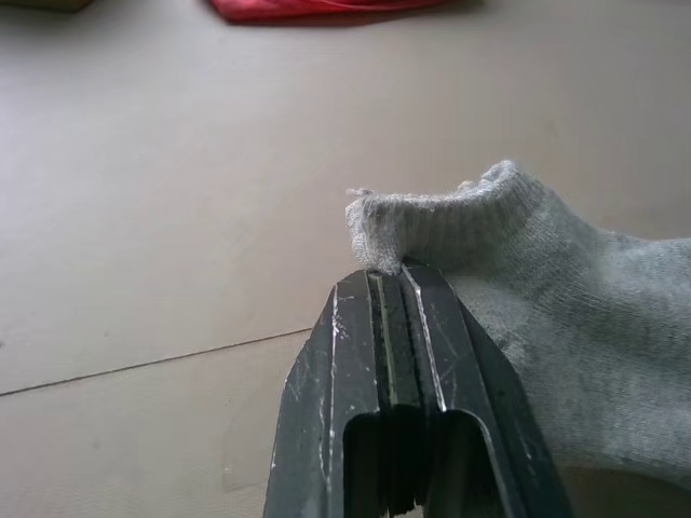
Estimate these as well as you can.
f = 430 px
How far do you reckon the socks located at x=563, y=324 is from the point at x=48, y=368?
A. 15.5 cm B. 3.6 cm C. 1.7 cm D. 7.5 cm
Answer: A
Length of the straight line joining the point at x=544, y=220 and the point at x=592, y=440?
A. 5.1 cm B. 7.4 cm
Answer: A
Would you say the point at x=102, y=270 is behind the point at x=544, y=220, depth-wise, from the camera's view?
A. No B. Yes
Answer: B
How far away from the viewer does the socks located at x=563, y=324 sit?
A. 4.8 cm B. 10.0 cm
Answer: B
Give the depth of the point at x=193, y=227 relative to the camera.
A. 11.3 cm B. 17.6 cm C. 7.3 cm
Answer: B
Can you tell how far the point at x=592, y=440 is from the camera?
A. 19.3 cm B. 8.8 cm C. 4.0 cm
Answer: B
